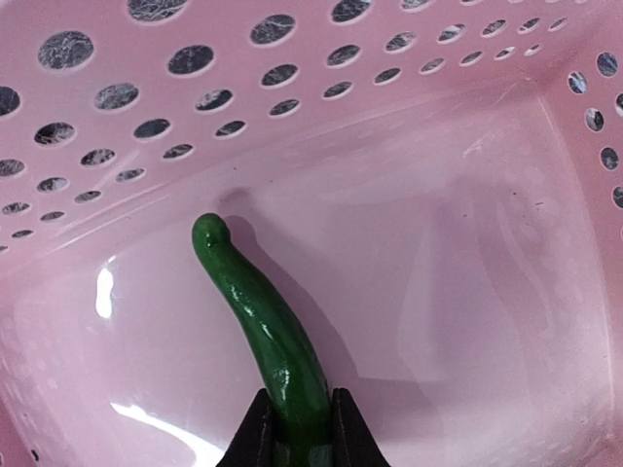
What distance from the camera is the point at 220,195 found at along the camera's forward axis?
0.327 feet

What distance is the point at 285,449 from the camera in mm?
62

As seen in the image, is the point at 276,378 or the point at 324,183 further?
the point at 324,183

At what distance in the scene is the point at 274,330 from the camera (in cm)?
8.2

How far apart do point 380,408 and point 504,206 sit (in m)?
0.081

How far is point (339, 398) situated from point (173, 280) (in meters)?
0.061

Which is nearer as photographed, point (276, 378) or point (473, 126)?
point (276, 378)

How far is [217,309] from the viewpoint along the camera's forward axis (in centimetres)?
10.0

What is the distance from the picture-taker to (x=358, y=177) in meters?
0.101

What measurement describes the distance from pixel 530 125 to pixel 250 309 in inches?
4.66

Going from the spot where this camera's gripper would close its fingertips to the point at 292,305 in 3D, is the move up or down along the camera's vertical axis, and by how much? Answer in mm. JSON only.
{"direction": "up", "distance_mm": 30}

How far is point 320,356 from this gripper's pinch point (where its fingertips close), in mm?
16

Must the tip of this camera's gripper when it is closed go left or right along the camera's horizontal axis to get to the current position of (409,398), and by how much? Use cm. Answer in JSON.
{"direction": "right", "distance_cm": 3.5}

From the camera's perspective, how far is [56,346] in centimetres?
9.8

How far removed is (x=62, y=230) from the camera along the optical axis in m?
0.090

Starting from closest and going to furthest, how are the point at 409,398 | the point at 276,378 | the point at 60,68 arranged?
the point at 60,68, the point at 276,378, the point at 409,398

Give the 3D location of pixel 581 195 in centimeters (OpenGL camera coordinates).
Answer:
(11.2, 1.6, -10.1)

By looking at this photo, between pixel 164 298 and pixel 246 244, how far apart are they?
32mm

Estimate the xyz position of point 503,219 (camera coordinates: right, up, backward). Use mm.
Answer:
(70, 5, -101)

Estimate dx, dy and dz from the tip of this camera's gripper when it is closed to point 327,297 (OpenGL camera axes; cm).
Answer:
(0.7, 3.3, -0.6)

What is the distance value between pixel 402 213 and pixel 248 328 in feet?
0.188

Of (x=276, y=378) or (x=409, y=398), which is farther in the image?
(x=409, y=398)

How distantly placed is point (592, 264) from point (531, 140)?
0.057 meters

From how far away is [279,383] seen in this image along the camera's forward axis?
0.256ft

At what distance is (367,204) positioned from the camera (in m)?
0.101

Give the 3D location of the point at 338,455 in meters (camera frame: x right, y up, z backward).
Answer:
(0.008, -0.048, -0.061)

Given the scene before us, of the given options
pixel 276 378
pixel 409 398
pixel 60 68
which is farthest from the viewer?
pixel 409 398
